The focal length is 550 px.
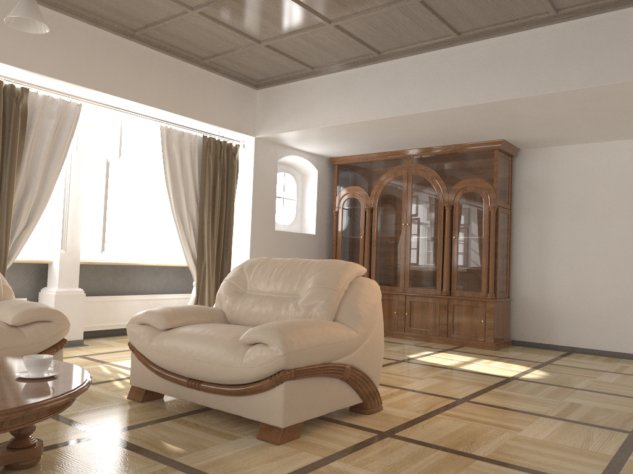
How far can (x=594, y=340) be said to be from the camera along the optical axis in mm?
5869

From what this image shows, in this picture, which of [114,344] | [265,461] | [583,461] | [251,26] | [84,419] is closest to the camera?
[265,461]

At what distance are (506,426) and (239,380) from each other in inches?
59.8

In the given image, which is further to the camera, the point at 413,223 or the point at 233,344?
the point at 413,223

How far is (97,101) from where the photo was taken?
16.8 ft

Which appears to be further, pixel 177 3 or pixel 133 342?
pixel 177 3

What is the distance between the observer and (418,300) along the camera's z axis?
6495 mm

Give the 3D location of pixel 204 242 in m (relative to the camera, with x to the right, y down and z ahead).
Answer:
(-1.20, 0.06, 5.88)

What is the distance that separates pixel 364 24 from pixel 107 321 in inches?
153

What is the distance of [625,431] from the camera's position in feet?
10.1

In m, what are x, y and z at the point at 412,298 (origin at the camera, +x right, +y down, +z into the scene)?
(1.14, 0.73, 6.55)

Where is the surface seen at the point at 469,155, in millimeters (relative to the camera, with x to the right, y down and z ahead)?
(1749, -936, 6267)

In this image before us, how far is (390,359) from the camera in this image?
5.10 m

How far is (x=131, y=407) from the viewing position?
3152mm

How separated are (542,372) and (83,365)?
380 cm

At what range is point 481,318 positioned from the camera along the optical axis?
19.7 feet

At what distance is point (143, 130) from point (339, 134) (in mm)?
2235

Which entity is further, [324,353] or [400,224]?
[400,224]

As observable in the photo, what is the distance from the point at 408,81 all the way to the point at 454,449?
3.55 meters

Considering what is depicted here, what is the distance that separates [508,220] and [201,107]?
3.67m

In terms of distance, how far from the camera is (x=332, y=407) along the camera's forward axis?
2916 millimetres

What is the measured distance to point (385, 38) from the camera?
16.1 feet

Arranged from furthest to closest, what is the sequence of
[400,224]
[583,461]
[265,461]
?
[400,224]
[583,461]
[265,461]
